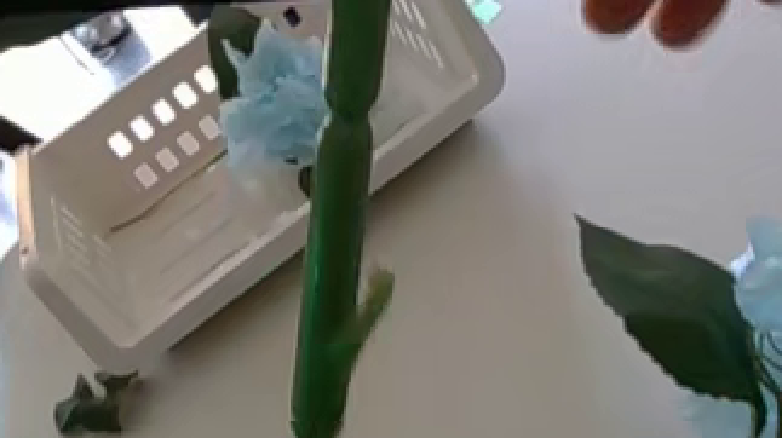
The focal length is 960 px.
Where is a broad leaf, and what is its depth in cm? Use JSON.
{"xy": [691, 318], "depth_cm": 36.4}
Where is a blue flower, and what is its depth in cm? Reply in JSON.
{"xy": [279, 102], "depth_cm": 72.5}
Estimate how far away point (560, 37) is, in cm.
76.5
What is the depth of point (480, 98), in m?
0.698
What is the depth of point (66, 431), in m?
0.698
